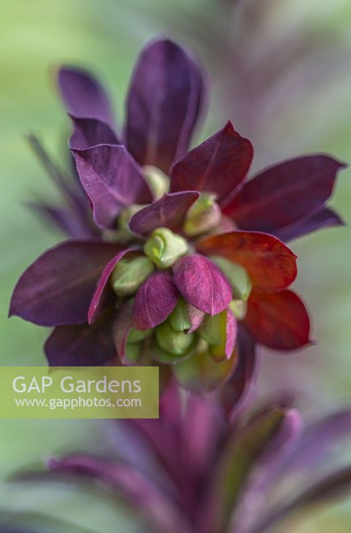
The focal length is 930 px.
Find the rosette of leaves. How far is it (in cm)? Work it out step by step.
Location: (169, 234)
Endpoints: (151, 44), (185, 386)
Size in pixels = sqrt((185 - 151)^2 + (386 - 44)^2) = 344 px
True size ≈ 7.9 cm
Distance = focal length * true size / size in pixels = 930 * 7.9 / 344 = 21.4 cm
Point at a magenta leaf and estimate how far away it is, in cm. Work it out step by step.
Location: (163, 104)
Endpoints: (155, 165), (171, 41)
Size in pixels = sqrt((171 - 155)^2 + (165 - 41)^2) = 125 px
True size ≈ 3.2 cm
Distance = focal length * true size / size in pixels = 930 * 3.2 / 125 = 23.8 cm
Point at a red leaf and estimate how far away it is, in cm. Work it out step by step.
Location: (255, 256)
Endpoints: (203, 239), (295, 274)
Size in pixels = sqrt((295 - 203)^2 + (274 - 239)^2) = 98 px
True size ≈ 2.2 cm
Distance = focal length * true size / size in pixels = 930 * 2.2 / 98 = 20.9 cm
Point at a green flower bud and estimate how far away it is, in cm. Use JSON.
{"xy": [165, 247], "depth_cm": 20.5}
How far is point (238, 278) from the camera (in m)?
0.210
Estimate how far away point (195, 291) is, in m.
0.195
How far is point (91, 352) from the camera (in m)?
0.214
